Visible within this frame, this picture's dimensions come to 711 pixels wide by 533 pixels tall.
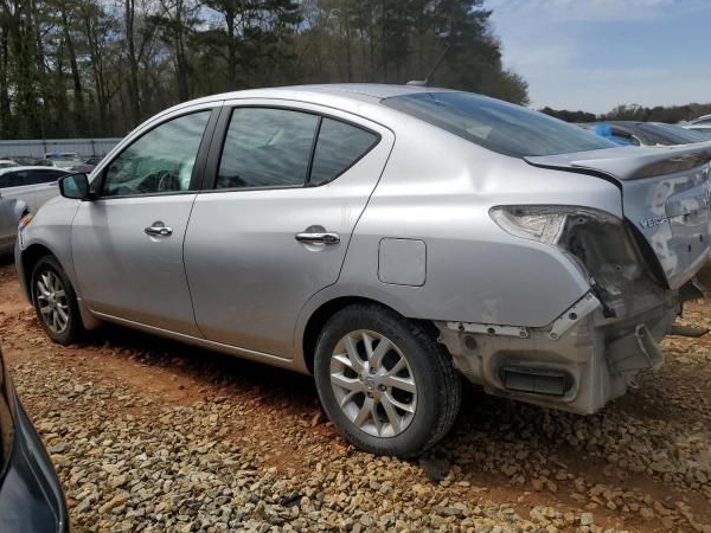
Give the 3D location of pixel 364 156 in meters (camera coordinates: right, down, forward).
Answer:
(0.04, -0.47, 2.67)

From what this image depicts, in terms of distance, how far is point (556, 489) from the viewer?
248 centimetres

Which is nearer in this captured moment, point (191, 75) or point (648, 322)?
point (648, 322)

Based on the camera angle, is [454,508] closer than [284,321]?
Yes

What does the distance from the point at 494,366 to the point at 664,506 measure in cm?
82

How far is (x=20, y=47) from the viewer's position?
40.2 m

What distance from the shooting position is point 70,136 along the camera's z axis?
4535 centimetres

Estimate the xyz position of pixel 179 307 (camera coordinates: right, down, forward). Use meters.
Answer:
(-0.93, 0.22, 3.34)

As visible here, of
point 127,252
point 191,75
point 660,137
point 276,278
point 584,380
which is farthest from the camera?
point 191,75

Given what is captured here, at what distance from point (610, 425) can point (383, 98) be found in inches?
72.5

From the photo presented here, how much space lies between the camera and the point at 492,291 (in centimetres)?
222

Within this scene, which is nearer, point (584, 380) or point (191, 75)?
point (584, 380)

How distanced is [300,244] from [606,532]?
1601 millimetres

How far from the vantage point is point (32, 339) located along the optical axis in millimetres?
4575

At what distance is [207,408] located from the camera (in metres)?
3.31

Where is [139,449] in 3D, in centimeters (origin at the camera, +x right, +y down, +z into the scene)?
(-99, 84, 287)

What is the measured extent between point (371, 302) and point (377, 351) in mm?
200

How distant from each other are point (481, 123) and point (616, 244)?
3.00 ft

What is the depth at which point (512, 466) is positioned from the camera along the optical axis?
2642 mm

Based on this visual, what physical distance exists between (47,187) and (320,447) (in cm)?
903

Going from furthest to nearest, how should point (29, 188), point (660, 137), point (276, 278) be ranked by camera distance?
1. point (29, 188)
2. point (660, 137)
3. point (276, 278)

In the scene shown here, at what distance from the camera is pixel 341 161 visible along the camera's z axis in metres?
2.74

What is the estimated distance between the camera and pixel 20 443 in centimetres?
143
